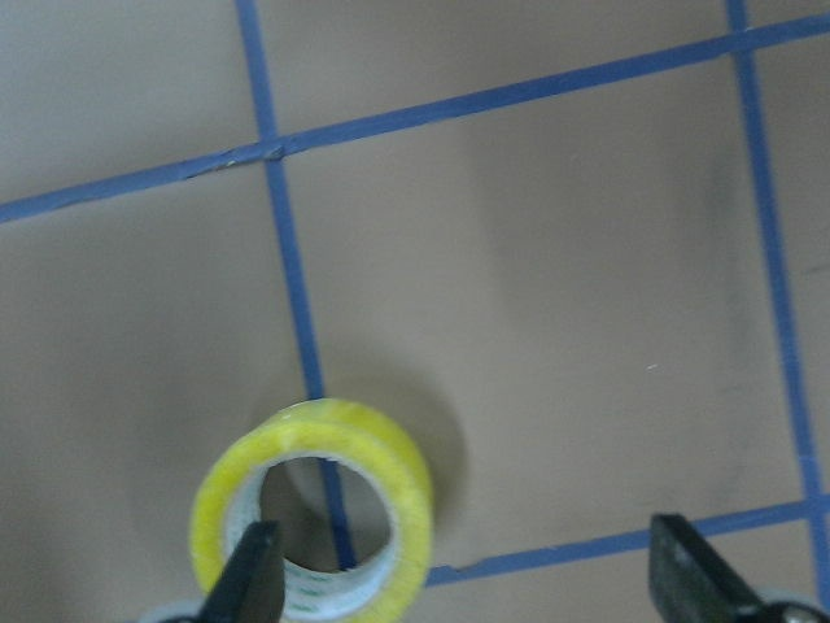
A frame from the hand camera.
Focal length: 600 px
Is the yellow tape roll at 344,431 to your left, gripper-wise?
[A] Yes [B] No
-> A
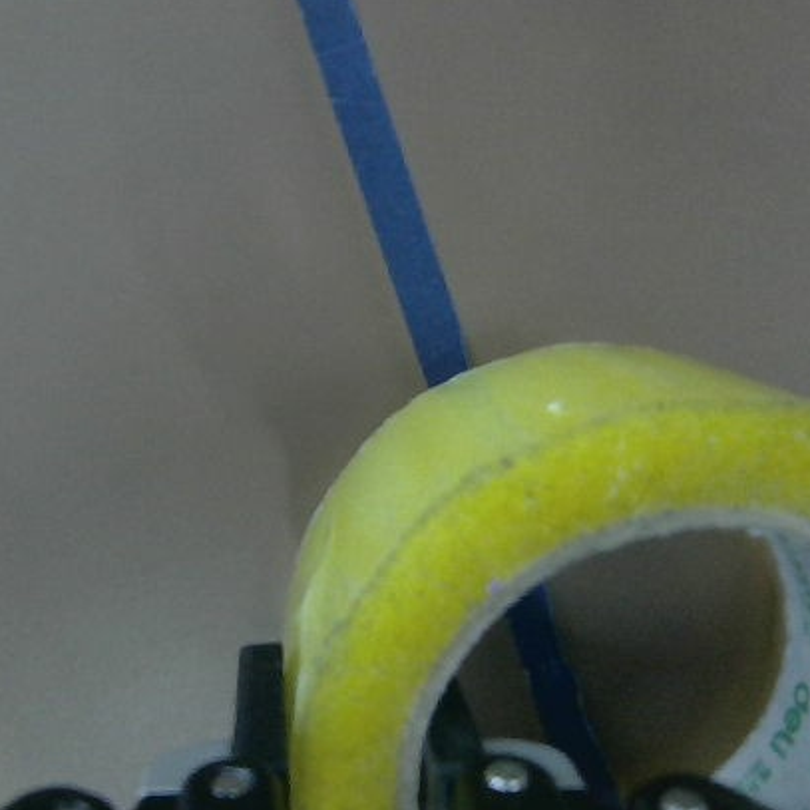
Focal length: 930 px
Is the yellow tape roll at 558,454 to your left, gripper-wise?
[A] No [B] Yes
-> A
